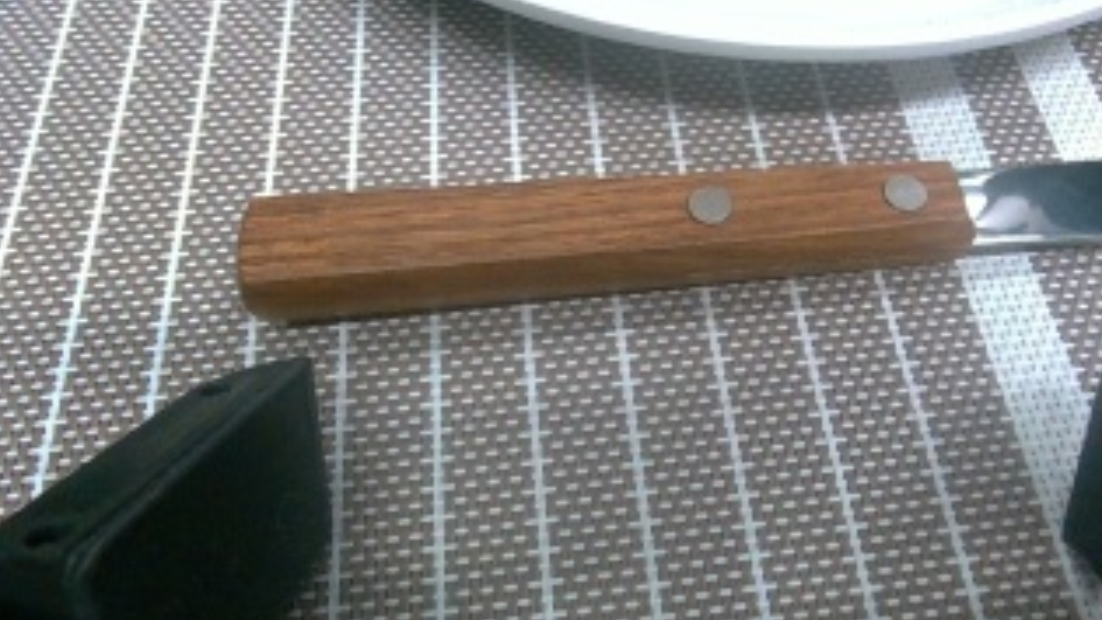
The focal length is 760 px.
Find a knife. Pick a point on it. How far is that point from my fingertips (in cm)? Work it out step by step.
Where the fingertips would meet: pixel (695, 408), depth: about 11.2 cm
Knife: pixel (376, 250), depth: about 9.5 cm
Forward = object depth - fingertip depth = 9.5 - 11.2 = -1.7 cm
Right of the fingertips: about -4.2 cm
Down from the fingertips: about -2.1 cm
Straight-line distance = sqrt(forward^2 + right^2 + down^2) = sqrt((-1.7)^2 + (-4.2)^2 + (-2.1)^2) = 5.0 cm
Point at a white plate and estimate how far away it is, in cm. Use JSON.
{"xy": [809, 1], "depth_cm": 12.4}
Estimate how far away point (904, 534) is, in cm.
9.3
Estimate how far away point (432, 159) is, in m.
0.117
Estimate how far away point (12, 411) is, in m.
0.099
